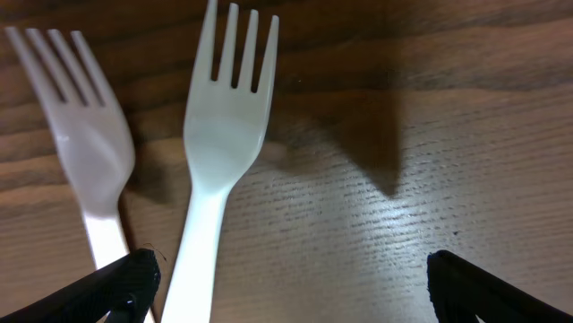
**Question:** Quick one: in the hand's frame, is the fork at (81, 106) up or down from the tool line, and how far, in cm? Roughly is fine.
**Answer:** It's 5 centimeters up in the gripper's frame.

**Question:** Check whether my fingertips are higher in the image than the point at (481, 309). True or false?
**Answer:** True.

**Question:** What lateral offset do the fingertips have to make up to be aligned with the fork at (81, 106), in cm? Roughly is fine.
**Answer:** From here, 7 centimeters left.

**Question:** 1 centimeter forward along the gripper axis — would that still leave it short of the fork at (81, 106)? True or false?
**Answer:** True.

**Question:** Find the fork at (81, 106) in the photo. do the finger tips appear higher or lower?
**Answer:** The finger tips are lower in the photo.

